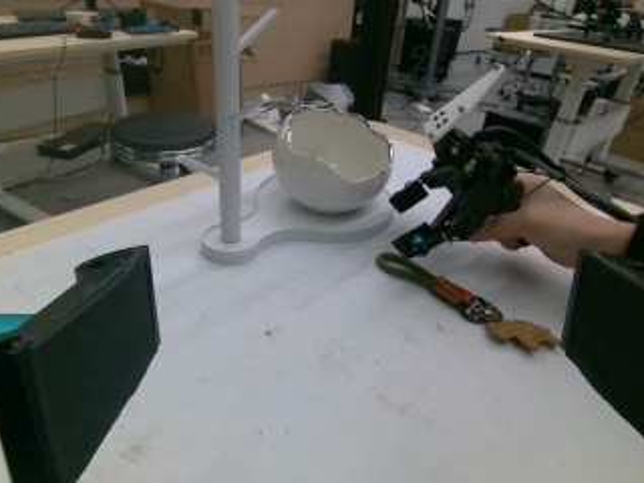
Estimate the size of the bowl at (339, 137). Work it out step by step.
Physical span ≈ 12.7 cm
Opposite edges: (275, 142), (387, 180)
Span in the image = √((387 - 275)² + (180 - 142)²) = 118 px
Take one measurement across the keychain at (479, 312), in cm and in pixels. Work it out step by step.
Physical span ≈ 16.6 cm
Opposite edges: (376, 260), (543, 345)
Span in the image = √((543 - 376)² + (345 - 260)²) = 187 px
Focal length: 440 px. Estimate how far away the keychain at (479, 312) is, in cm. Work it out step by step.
Distance from the camera = focal length × physical span / span in the image = 440 × 16.6 / 187 = 39.1 cm
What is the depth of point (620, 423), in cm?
30.6
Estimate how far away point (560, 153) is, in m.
2.202
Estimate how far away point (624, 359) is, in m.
0.078
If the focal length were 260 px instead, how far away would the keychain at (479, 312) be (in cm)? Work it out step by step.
Distance from the camera = focal length × physical span / span in the image = 260 × 16.6 / 187 = 23.1 cm
